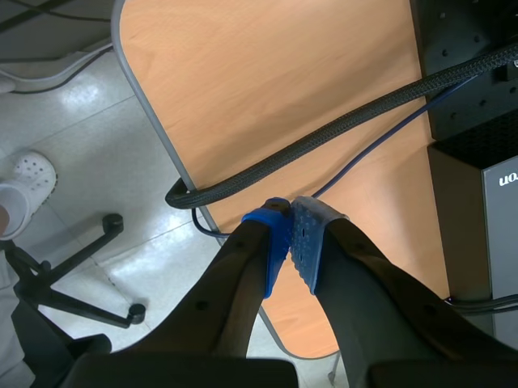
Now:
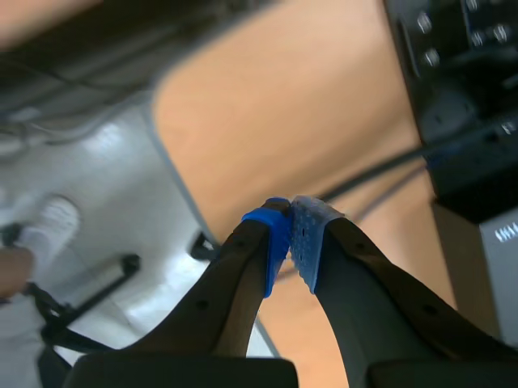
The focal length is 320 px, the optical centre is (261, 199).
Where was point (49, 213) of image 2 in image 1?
[23, 169]
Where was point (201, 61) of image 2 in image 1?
out of view
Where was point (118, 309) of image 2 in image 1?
[101, 270]
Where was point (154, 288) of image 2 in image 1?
[138, 248]
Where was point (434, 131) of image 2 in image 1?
[438, 65]
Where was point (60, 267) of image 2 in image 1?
[38, 227]
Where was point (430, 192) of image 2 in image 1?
[428, 136]
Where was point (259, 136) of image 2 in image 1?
[244, 64]
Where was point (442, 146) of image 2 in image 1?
[448, 80]
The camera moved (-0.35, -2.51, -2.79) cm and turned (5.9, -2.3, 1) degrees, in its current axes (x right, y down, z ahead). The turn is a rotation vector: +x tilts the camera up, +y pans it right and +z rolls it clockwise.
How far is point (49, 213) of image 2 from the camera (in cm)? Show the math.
Match in image 1: (23, 169)
Lens distortion: small
With the camera's turn undone = (23, 169) rotated by (-5.9, 2.3, -1) degrees = (43, 206)
Parallax in y = 206 - 213 = -7 px, too small to triangulate
Depth: about 101.9 cm
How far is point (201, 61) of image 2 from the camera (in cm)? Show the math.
Match in image 1: out of view, so can't triangulate
Depth: about 28.5 cm
